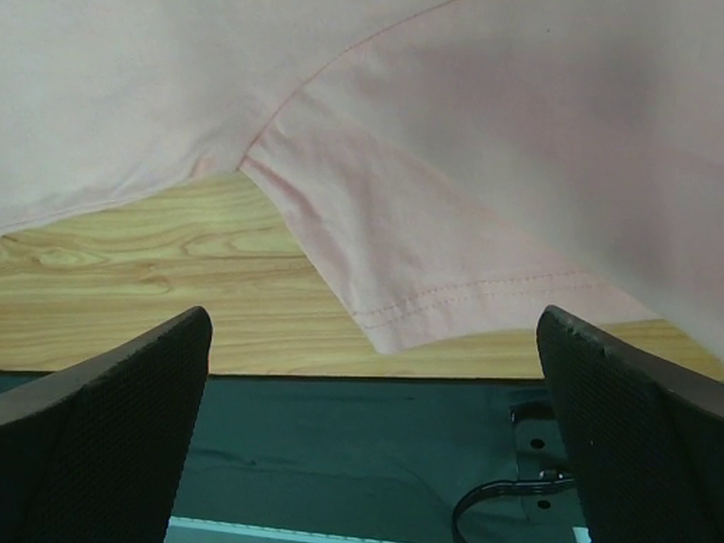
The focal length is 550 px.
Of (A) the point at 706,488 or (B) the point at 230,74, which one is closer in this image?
(A) the point at 706,488

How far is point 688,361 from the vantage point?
20.7 cm

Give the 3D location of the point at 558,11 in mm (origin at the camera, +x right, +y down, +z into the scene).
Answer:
(59, -78, 157)

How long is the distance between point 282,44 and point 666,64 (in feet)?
0.40

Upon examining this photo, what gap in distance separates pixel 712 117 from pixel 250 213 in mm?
170

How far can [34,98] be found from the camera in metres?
0.23

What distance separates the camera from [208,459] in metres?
0.32

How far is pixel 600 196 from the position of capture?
0.18 meters

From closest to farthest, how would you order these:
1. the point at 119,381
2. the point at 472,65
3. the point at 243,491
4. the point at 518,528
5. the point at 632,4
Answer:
the point at 119,381 < the point at 632,4 < the point at 472,65 < the point at 518,528 < the point at 243,491

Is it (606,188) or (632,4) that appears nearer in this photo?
(632,4)

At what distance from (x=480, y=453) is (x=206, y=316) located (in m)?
0.17

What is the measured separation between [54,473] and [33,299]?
25.7 cm

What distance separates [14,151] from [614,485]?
266 mm

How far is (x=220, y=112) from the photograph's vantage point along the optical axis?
207 millimetres

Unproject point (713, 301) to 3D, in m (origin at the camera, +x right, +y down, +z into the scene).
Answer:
(0.127, 0.011, 0.192)

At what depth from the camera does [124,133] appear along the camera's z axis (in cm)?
22.4

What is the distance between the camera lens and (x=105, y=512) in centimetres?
9.5

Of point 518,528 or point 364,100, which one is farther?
point 518,528

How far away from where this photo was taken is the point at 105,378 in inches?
3.77

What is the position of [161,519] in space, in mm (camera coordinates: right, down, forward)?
(-43, 53, 119)

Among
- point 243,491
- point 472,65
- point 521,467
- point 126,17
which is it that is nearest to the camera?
point 472,65

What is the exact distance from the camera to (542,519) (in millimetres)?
269

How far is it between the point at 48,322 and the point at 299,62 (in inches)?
8.52
